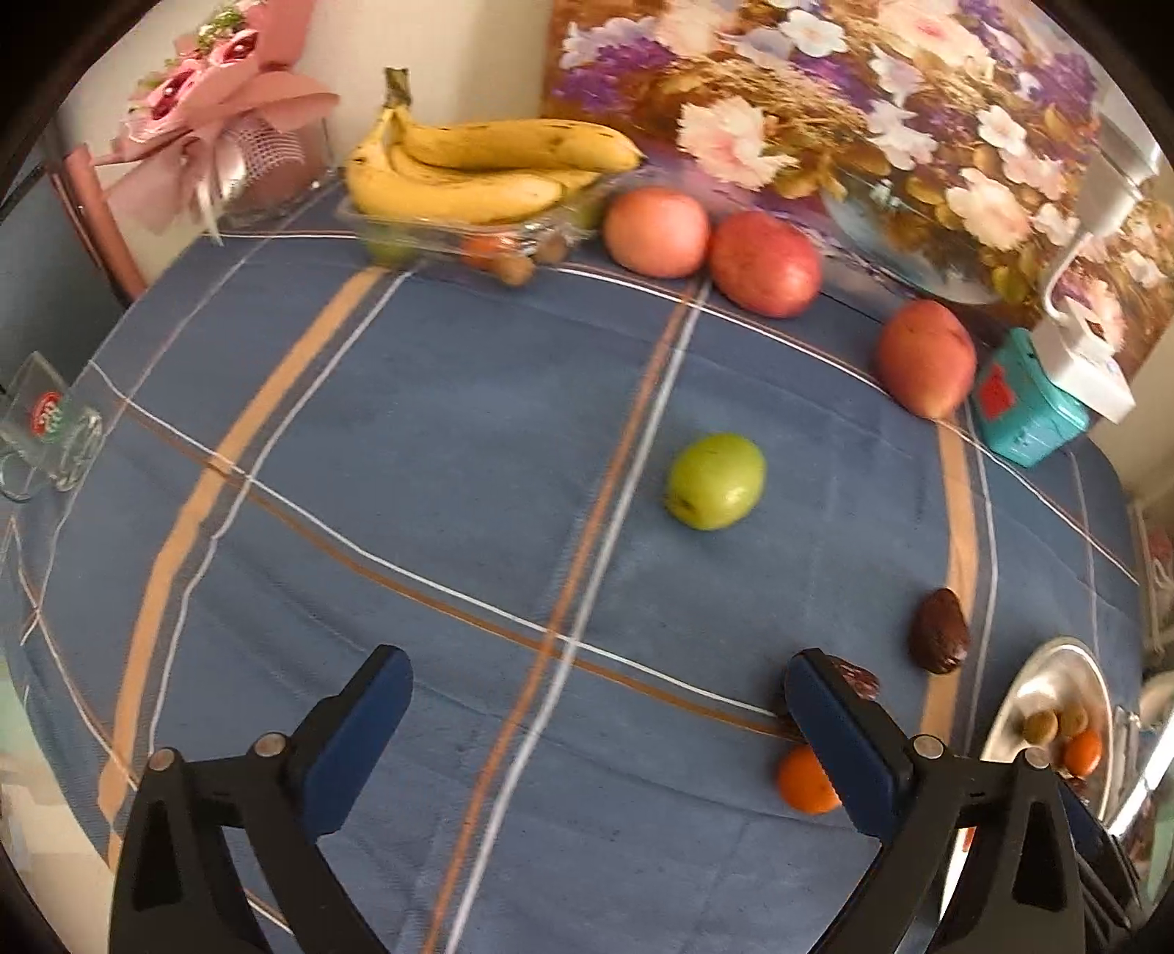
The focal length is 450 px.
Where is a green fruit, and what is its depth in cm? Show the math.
Location: (715, 481)
Endpoints: (692, 529), (739, 435)
Apparent size = √((739 - 692)² + (529 - 435)²) = 105 px
Real size ≈ 4.7 cm
Distance = focal length · real size / apparent size = 450 · 4.7 / 105 = 20.1 cm
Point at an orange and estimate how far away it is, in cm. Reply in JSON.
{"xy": [803, 781], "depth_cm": 14.2}
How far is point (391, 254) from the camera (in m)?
0.258
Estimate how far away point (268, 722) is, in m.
0.154
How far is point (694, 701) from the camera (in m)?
0.176
